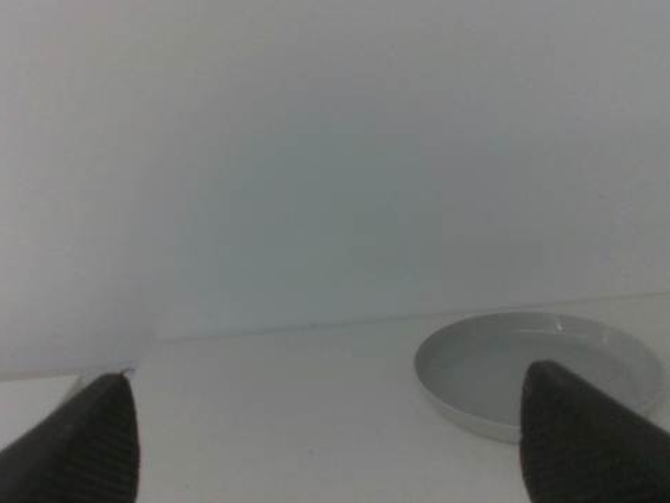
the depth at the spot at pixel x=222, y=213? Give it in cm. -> approximately 62.0 cm
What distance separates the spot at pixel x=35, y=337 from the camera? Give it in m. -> approximately 0.660 m
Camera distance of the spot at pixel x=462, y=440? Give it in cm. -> approximately 45.3 cm
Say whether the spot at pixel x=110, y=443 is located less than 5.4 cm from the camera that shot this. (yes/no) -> no
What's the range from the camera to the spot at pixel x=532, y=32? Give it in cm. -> approximately 57.3 cm
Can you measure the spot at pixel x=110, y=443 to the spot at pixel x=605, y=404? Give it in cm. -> approximately 7.8 cm
